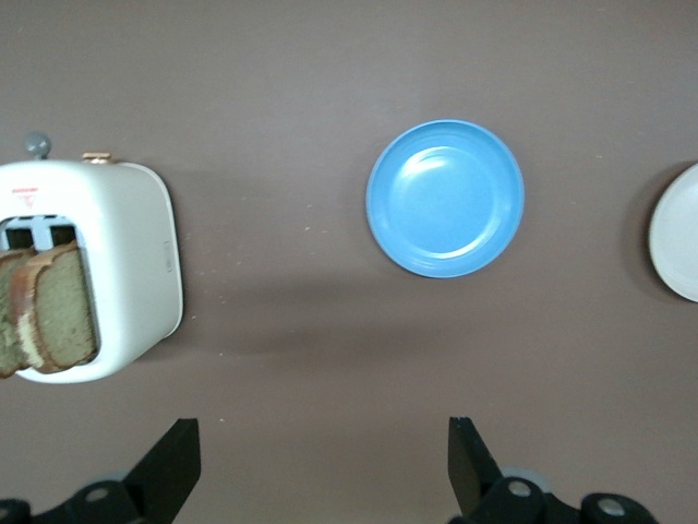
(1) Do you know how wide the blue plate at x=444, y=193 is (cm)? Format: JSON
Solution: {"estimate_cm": 19.9}
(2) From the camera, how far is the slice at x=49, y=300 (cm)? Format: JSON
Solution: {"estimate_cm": 36.0}
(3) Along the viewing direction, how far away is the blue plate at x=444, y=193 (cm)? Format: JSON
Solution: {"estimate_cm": 54.7}
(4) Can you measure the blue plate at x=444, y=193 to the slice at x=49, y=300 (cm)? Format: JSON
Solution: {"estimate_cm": 44.1}
